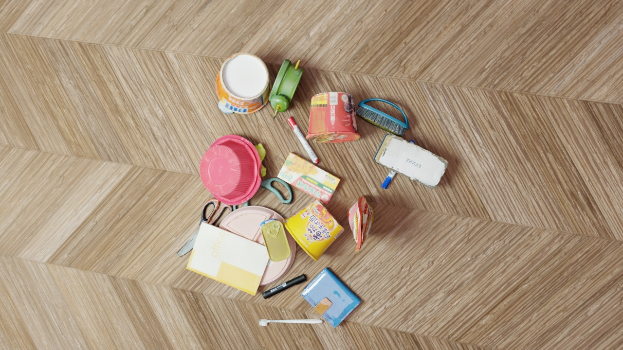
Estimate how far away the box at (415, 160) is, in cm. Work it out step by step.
Opposite edges: (377, 148), (442, 177)
True span ≈ 17.9 cm
Span in pixels = √((442 - 377)² + (177 - 148)²) = 71 px
Focal length ≈ 450 px
Distance from the camera = focal length · true span / span in pixels = 450 · 17.9 / 71 = 113.5 cm
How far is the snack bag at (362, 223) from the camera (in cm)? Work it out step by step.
Opposite edges: (364, 196), (356, 250)
True span ≈ 13.6 cm
Span in pixels = √((364 - 356)² + (250 - 196)²) = 55 px
Distance from the camera = focal length · true span / span in pixels = 450 · 13.6 / 55 = 111.3 cm
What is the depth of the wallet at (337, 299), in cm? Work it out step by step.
Opposite edges: (313, 279), (348, 314)
True span ≈ 13.5 cm
Span in pixels = √((348 - 313)² + (314 - 279)²) = 49 px
Distance from the camera = focal length · true span / span in pixels = 450 · 13.5 / 49 = 124.0 cm
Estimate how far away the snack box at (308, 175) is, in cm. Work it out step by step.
Opposite edges: (283, 164), (334, 192)
True span ≈ 15.6 cm
Span in pixels = √((334 - 283)² + (192 - 164)²) = 58 px
Distance from the camera = focal length · true span / span in pixels = 450 · 15.6 / 58 = 121.0 cm
